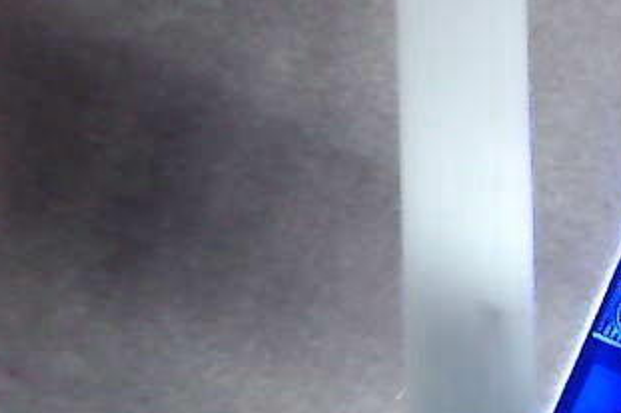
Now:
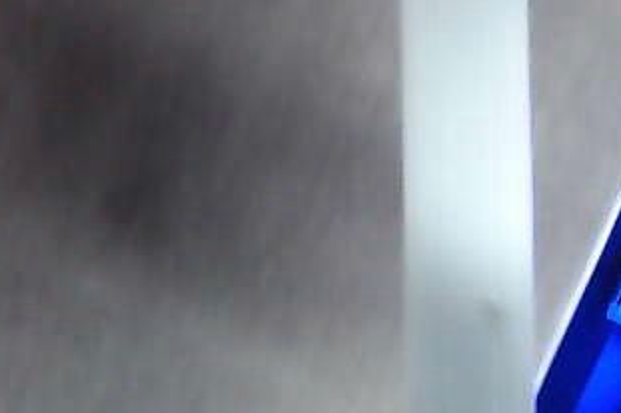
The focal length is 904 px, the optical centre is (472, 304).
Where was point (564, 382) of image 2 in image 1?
hidden
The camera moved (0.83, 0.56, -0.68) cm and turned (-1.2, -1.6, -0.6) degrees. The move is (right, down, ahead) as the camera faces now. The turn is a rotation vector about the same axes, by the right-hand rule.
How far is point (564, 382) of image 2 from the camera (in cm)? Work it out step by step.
Match in image 1: hidden, so can't triangulate
Depth by eye ≈ 92.1 cm
